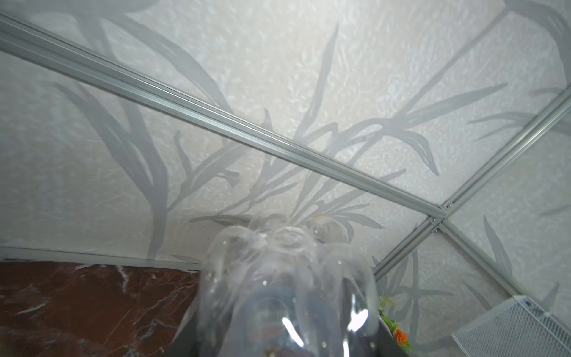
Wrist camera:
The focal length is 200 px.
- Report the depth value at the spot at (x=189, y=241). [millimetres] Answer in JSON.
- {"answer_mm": 506}
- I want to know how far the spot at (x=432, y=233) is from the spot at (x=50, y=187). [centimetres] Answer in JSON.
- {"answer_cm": 101.9}
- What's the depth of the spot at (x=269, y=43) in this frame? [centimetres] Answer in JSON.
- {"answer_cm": 31.6}
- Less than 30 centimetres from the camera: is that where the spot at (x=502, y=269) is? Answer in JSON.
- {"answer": false}
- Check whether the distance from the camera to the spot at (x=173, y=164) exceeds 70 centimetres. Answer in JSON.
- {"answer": false}
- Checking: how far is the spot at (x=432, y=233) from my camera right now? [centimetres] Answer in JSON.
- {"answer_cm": 71.0}
